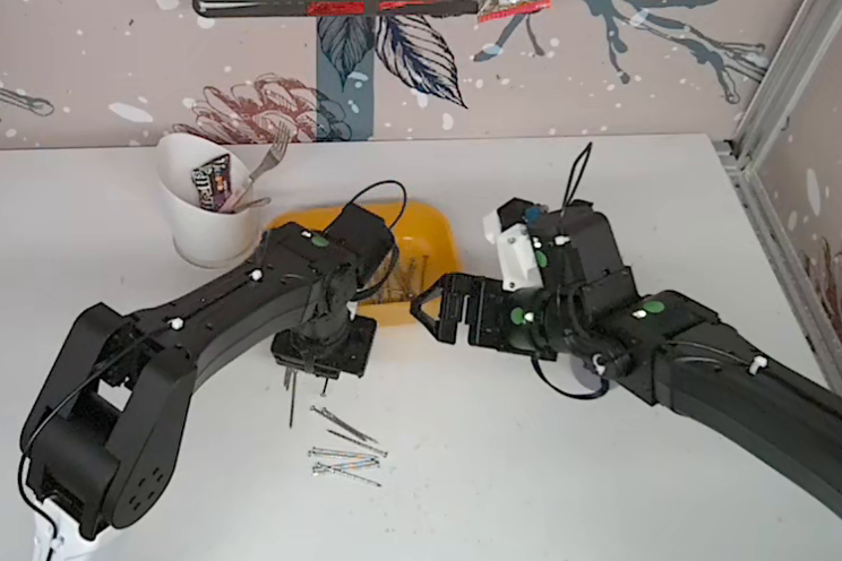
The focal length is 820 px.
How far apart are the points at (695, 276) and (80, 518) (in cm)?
86.3
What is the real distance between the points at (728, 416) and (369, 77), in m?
0.763
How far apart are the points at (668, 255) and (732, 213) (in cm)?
14.9
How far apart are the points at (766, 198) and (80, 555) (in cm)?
110.6
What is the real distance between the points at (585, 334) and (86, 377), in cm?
38.3
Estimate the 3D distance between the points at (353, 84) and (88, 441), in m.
0.781
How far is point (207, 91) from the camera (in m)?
1.223
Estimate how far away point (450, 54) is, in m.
1.184
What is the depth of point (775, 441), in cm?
52.4
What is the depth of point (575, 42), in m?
1.174
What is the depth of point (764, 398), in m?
0.535
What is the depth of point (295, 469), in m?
0.927
